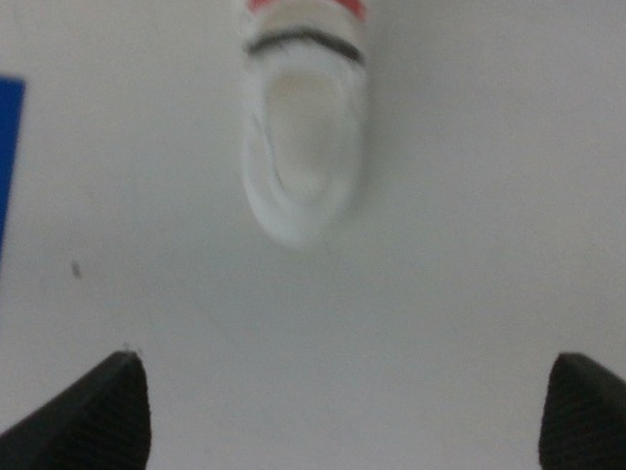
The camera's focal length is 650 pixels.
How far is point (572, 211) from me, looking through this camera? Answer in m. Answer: roughly 0.266 m
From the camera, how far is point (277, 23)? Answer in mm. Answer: roughly 221 mm
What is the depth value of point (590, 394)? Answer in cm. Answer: roughly 10.2 cm
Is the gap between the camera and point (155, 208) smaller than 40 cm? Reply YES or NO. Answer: YES
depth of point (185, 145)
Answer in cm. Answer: roughly 25.7 cm
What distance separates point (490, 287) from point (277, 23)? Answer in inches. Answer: roughly 5.2 in
